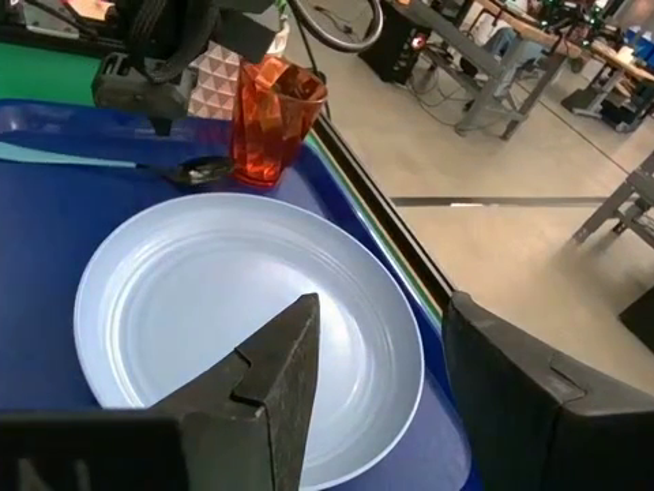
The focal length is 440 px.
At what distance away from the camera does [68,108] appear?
42.3 centimetres

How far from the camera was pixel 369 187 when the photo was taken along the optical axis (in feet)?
1.771

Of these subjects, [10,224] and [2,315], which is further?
[10,224]

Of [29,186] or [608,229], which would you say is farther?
[608,229]

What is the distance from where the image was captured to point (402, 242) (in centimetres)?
49.0

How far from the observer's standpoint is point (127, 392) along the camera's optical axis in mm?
269

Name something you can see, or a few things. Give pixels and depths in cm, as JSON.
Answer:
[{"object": "red cup", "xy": [273, 116], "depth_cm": 42.9}]

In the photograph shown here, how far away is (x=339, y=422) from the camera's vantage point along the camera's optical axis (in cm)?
31.5

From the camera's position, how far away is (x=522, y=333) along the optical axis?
3.09 inches

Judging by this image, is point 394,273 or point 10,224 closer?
point 10,224

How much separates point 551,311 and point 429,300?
6.106ft

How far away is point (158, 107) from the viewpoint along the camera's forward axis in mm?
278

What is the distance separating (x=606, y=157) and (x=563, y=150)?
772 mm

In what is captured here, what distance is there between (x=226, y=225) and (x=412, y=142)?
2566 mm

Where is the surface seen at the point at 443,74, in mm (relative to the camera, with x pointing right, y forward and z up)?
(1023, 3794, 1494)

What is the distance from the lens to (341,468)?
0.270m

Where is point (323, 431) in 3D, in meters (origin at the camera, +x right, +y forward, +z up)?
(-0.002, 0.305, -0.128)

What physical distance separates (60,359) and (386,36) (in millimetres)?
3512
